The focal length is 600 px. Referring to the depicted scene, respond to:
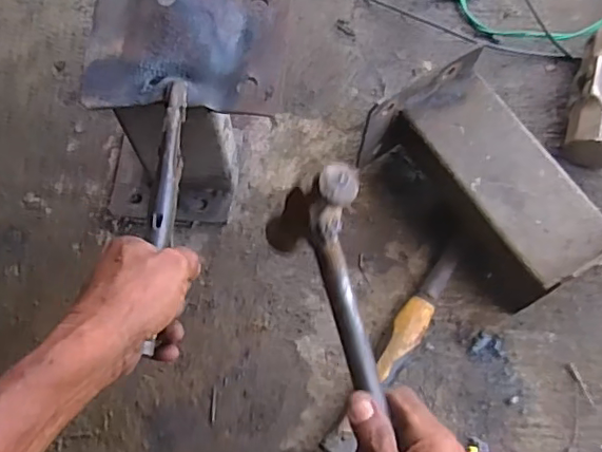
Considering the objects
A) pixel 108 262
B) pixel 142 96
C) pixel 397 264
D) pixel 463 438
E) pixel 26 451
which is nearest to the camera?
pixel 26 451

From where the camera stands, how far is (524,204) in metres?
0.577

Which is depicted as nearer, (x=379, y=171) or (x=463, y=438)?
(x=463, y=438)

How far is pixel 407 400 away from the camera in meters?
0.415

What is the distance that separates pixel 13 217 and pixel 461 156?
0.501 meters

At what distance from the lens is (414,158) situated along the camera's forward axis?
2.209 feet

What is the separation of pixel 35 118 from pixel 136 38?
313mm

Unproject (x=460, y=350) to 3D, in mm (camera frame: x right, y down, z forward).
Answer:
(163, 128, 623)

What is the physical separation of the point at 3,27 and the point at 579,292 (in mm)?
771

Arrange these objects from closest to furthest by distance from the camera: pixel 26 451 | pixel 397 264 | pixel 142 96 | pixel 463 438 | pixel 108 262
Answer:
pixel 26 451, pixel 108 262, pixel 142 96, pixel 463 438, pixel 397 264

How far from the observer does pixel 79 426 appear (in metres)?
0.601

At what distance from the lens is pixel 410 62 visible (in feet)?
2.433

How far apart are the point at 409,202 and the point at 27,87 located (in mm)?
497

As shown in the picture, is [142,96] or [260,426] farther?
[260,426]

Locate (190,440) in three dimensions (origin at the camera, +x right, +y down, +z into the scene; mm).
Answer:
(-112, 217, 596)

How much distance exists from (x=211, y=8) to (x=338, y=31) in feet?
1.001

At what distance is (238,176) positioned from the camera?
695mm

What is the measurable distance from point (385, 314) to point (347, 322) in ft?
0.713

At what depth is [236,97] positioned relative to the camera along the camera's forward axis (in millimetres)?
473

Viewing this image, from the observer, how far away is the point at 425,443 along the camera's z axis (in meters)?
0.389

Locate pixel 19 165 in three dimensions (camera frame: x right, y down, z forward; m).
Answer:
(-0.340, -0.073, 0.706)

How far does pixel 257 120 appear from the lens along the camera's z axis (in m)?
0.723

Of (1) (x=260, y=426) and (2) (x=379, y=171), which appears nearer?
(1) (x=260, y=426)
